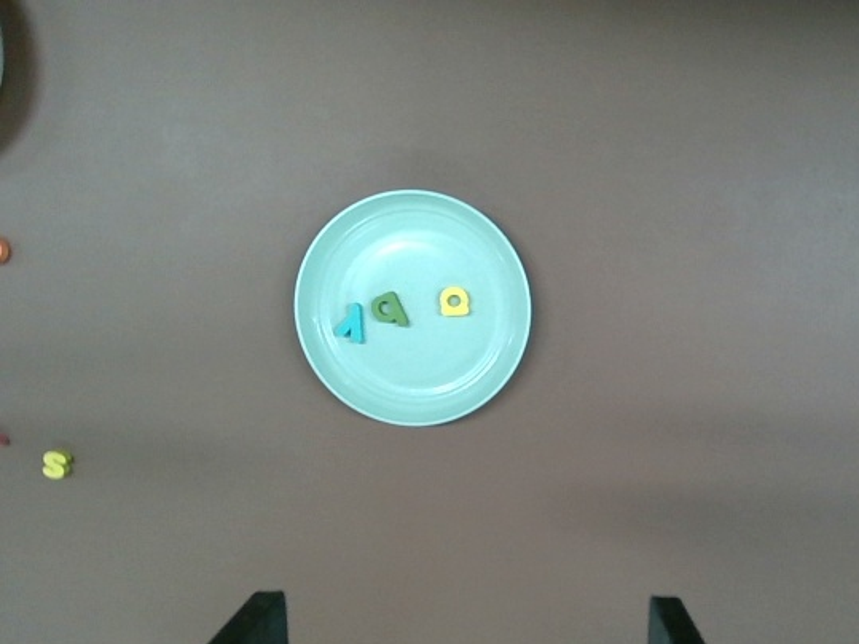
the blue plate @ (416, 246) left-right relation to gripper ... Left
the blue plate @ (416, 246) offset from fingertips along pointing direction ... 384 millimetres
